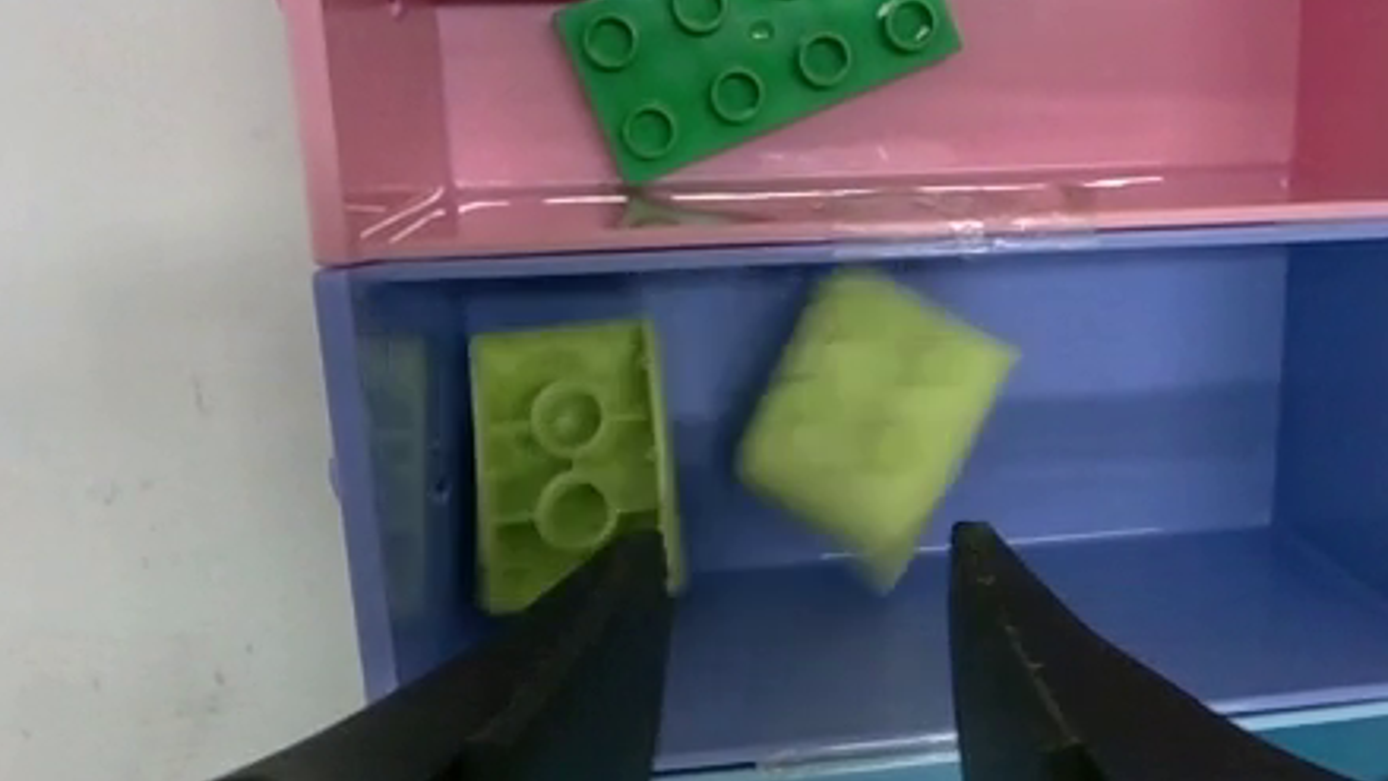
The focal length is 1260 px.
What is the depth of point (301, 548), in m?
0.233
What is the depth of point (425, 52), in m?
0.202
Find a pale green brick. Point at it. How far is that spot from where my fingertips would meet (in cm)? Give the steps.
Where the fingertips would meet: pixel (806, 553), depth ≈ 14.9 cm
Pale green brick: pixel (567, 463), depth ≈ 21.4 cm
Forward = object depth - fingertip depth = 21.4 - 14.9 = 6.5 cm
Right of the fingertips ≈ -4.3 cm
Down from the fingertips ≈ -0.7 cm
Straight-line distance = sqrt(forward^2 + right^2 + down^2) = sqrt(6.5^2 + (-4.3)^2 + (-0.7)^2) = 7.8 cm
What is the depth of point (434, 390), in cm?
19.4
